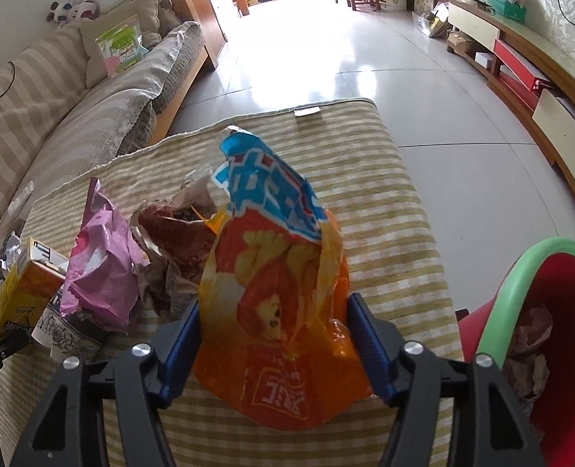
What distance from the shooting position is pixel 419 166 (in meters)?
0.723

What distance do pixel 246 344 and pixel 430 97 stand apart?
1209mm

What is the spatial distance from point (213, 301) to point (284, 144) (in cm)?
15.3

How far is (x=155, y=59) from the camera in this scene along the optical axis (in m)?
0.783

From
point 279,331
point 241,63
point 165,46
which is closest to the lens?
point 279,331

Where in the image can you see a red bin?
[565,346]

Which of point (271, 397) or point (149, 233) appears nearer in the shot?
point (271, 397)

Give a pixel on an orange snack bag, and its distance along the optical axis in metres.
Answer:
(279, 304), 0.090 metres

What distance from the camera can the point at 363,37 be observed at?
1341mm

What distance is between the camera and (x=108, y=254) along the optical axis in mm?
131

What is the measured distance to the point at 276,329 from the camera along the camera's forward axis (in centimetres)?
8.9

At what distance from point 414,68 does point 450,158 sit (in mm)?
699

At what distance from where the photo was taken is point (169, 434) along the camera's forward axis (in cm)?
10.9

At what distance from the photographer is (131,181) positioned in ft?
0.763

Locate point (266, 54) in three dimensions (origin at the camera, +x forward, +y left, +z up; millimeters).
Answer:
(1390, 126, 1157)

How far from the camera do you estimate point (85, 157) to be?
46.1 centimetres

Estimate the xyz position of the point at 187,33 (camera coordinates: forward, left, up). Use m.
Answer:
(0.974, 0.507, 1.042)

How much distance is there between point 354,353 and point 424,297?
0.198ft

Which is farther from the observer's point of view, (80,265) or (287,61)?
(287,61)
